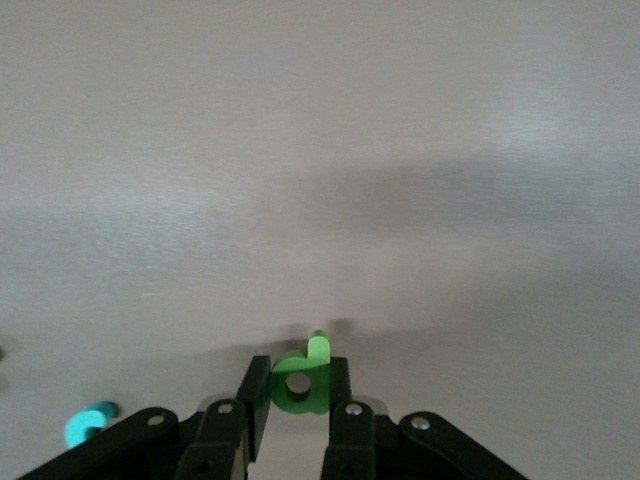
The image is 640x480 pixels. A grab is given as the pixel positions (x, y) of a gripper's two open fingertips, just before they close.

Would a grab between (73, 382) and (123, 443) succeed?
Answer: Yes

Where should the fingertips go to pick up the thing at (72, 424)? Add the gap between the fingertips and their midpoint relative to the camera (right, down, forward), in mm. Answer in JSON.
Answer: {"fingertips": [[72, 387], [112, 444]], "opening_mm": 32, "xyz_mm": [-106, 79, 176]}

